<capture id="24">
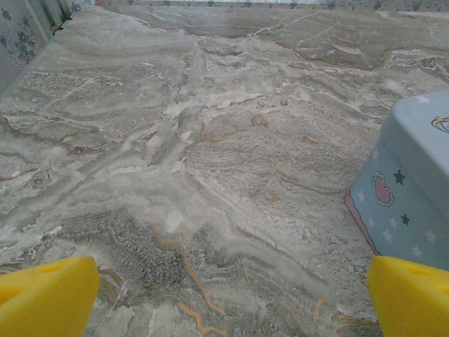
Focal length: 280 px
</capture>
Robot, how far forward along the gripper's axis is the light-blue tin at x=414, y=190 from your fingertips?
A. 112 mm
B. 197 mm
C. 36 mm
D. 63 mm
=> C
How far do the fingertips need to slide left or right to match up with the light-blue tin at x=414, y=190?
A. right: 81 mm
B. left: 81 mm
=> A
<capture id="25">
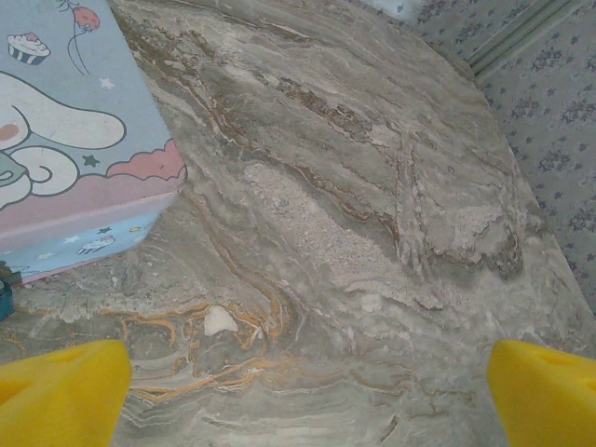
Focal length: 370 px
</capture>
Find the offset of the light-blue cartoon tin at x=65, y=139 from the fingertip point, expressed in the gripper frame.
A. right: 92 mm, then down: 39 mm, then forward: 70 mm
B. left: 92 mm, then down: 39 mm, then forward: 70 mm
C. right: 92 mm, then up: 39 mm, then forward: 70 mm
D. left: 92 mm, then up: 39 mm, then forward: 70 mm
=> D
